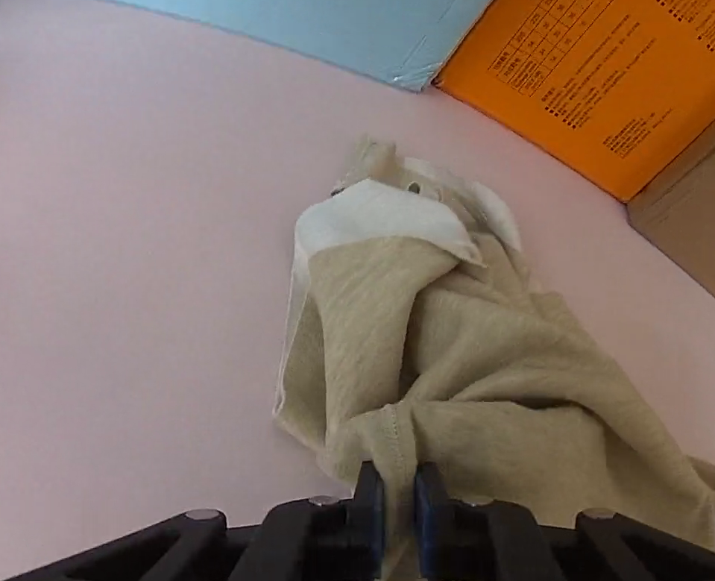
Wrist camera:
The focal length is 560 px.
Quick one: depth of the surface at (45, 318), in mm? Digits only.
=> 157
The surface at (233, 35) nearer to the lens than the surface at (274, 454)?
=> no
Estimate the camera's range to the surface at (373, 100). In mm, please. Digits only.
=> 317
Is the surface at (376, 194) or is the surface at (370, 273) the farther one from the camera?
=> surface at (376, 194)
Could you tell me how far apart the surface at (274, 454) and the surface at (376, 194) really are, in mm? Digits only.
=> 104
